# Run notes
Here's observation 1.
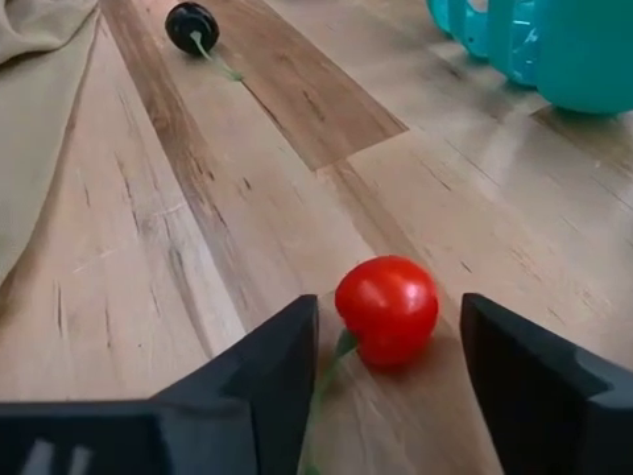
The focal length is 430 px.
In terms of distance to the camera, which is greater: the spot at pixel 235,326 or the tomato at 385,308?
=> the spot at pixel 235,326
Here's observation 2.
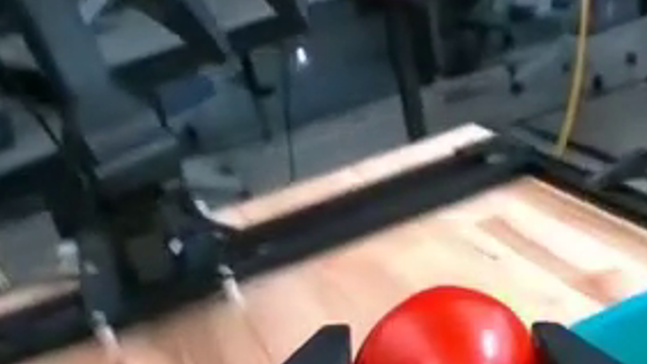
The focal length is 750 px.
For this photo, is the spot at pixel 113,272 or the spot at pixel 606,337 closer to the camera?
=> the spot at pixel 606,337
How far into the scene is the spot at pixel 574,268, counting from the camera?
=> 54.5 cm
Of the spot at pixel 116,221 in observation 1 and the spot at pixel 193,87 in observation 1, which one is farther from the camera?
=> the spot at pixel 193,87 in observation 1
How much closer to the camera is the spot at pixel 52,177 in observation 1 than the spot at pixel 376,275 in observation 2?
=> 43.8 cm
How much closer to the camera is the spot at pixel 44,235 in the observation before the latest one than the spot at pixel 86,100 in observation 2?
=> 42.5 cm
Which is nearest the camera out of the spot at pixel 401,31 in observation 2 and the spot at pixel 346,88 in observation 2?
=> the spot at pixel 401,31 in observation 2
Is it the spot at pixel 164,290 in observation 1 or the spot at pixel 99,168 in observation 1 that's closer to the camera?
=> the spot at pixel 164,290 in observation 1
